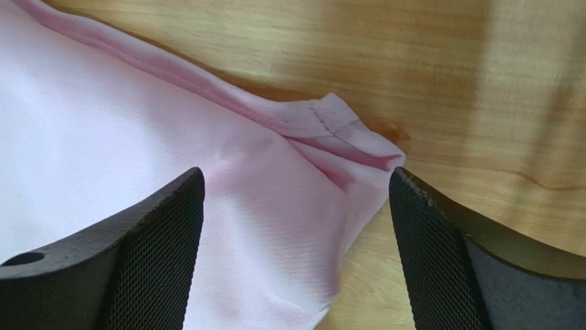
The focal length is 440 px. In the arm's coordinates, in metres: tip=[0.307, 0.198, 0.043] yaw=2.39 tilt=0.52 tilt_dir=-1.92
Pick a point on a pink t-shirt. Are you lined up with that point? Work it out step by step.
Pink t-shirt: at (25, 145)
Going straight down, the gripper lands at: (314, 140)
Offset right in the image ≈ -0.121 m
Offset up in the image ≈ -0.007 m
Image right, in the arm's axes = (cos(yaw), sin(yaw)) = (cos(2.39), sin(2.39)) = (-0.731, 0.683)
Image up, in the arm's axes = (-sin(yaw), cos(yaw)) = (-0.683, -0.731)
Move = offset right × image right + offset up × image up = -0.121 × (-0.731, 0.683) + (-0.007) × (-0.683, -0.731) = (0.093, -0.078) m
Goal = tip + move = (0.307, 0.198) + (0.093, -0.078) = (0.400, 0.120) m
Length of the move = √(0.093² + (-0.078)²) = 0.121 m
Lined up (within 0.02 m)? 0.121 ≥ 0.02, so no
